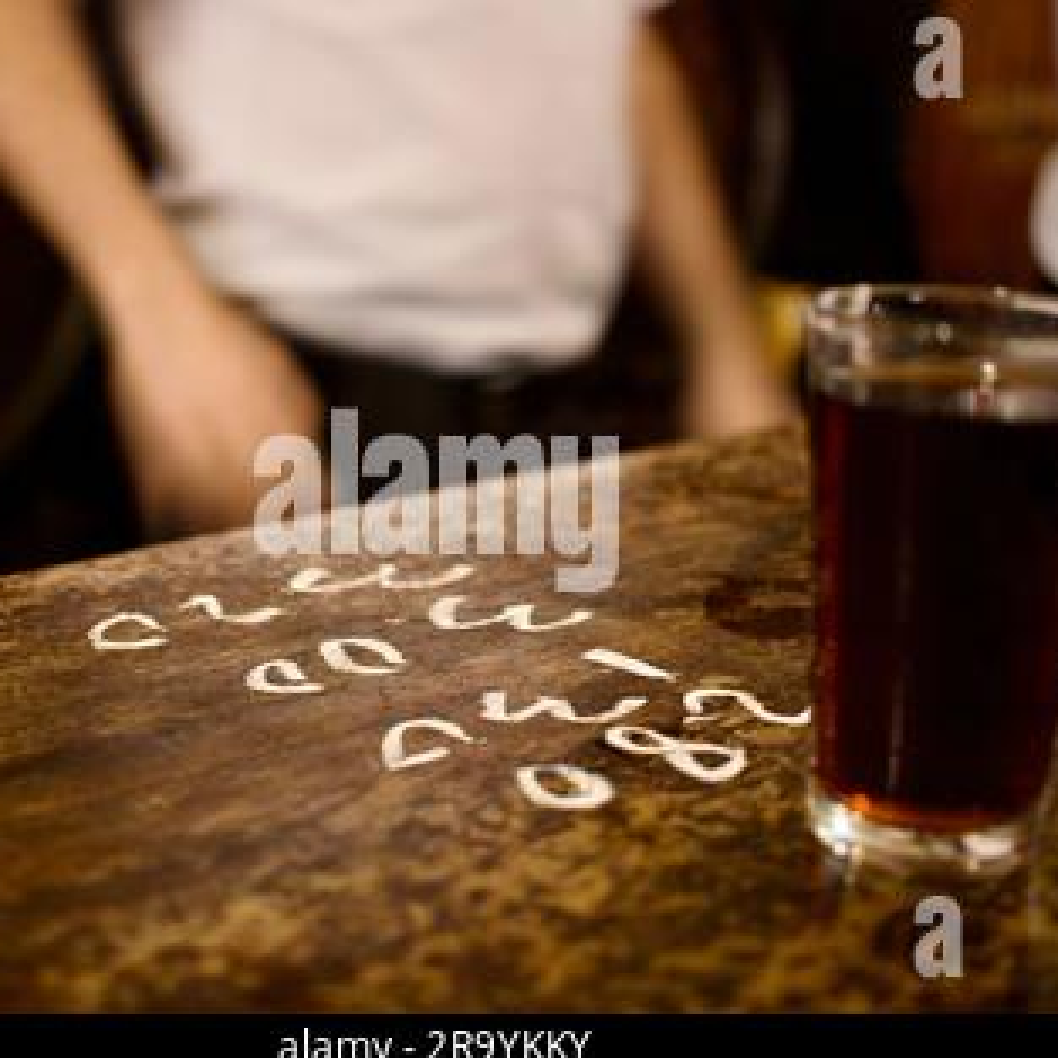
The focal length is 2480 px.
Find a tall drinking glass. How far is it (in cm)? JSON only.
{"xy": [951, 556], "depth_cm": 48.0}
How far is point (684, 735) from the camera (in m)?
0.537
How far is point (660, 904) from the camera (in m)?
0.474
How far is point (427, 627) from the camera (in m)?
0.599
